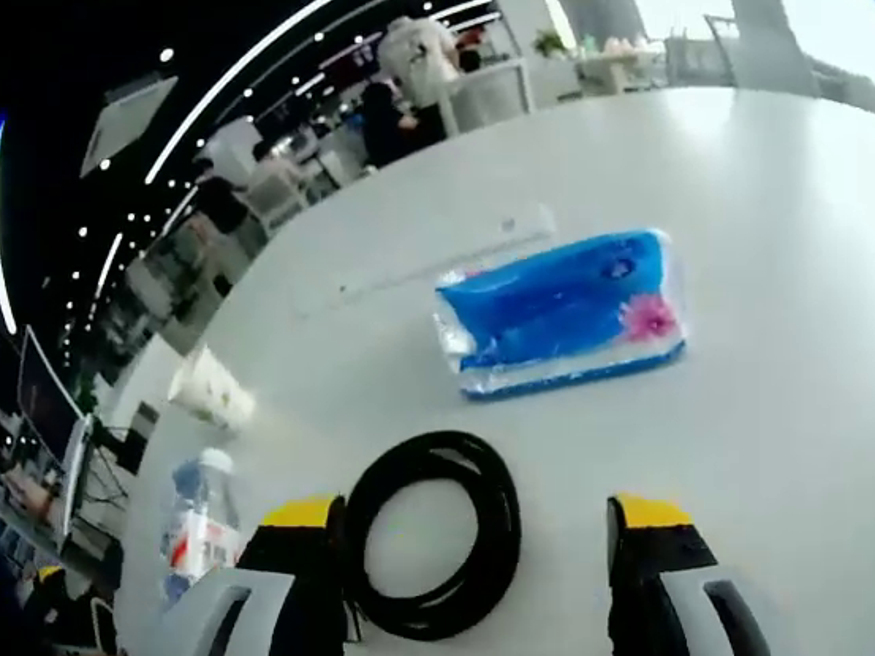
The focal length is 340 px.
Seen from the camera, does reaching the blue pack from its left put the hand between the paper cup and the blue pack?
Yes
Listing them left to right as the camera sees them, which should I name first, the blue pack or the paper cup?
The paper cup
